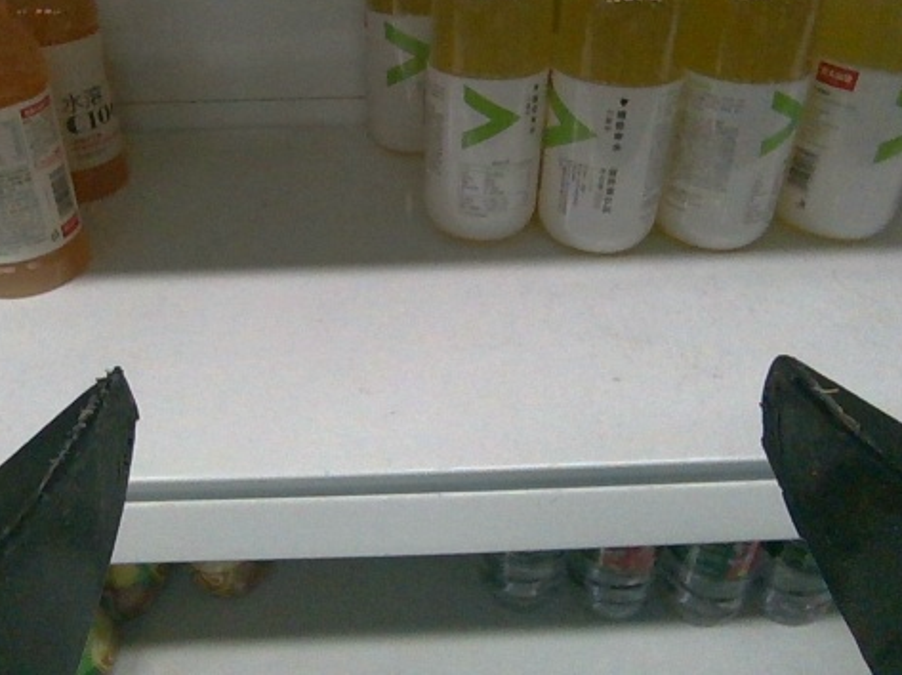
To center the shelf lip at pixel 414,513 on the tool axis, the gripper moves 0.3 inches to the right and 7.2 inches down.
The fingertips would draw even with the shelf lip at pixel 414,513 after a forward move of 5.2 inches.
